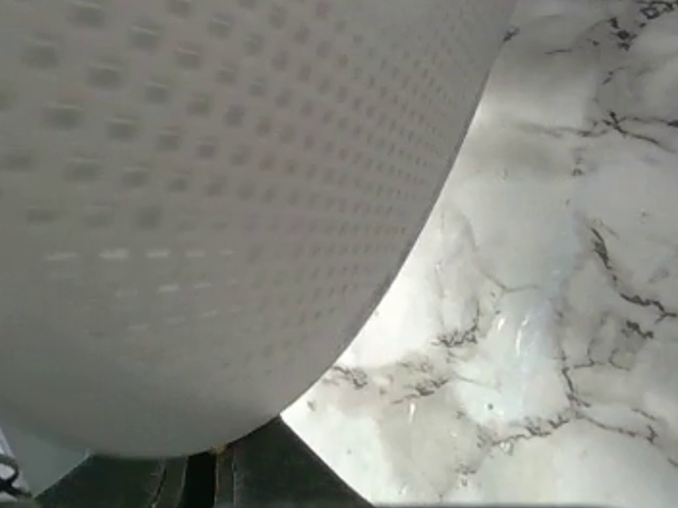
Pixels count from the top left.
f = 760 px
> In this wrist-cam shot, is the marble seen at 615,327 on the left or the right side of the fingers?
Right.
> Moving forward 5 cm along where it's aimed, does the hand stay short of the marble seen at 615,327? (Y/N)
N.
